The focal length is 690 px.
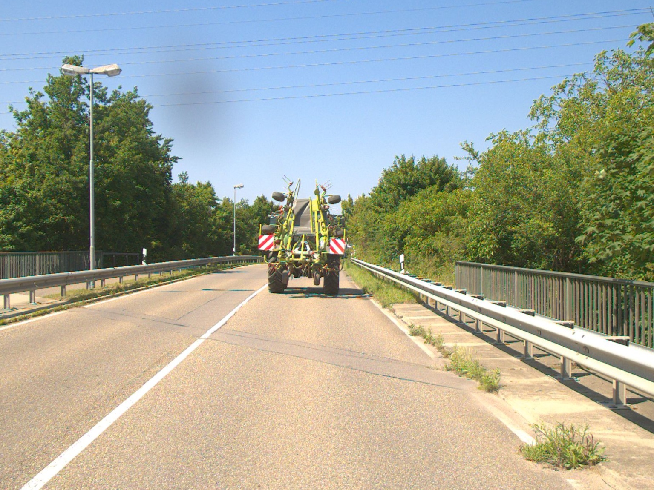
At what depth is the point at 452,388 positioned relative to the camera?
7449 mm

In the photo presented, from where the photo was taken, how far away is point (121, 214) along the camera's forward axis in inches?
1472

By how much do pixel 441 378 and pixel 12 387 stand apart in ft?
15.6

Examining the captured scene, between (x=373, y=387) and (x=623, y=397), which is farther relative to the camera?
(x=373, y=387)

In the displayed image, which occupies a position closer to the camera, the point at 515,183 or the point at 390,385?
the point at 390,385

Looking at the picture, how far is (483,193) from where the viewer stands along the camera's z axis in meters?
18.8

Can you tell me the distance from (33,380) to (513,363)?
5709 mm

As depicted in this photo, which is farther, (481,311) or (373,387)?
(481,311)

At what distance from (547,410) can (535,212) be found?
8.62 m

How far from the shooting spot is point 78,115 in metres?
33.8

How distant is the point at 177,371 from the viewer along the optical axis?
8.26 meters

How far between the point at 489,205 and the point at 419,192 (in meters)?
16.3

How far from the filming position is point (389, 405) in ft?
22.0

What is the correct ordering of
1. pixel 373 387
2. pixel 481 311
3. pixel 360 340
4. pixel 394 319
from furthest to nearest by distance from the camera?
1. pixel 394 319
2. pixel 360 340
3. pixel 481 311
4. pixel 373 387

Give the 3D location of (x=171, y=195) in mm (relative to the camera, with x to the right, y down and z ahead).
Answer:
(-12170, -3687, 53680)

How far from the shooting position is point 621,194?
8278mm

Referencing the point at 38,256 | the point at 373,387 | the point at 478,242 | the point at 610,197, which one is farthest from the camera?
the point at 38,256

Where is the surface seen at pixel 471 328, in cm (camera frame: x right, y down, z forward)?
(258, 142, 1229)

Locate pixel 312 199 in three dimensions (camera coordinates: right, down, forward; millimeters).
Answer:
(-423, -1259, 19854)

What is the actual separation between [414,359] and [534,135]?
9.45 m

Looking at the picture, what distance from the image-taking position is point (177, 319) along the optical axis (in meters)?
14.2

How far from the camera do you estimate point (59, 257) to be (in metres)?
28.6

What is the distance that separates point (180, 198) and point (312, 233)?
4218cm
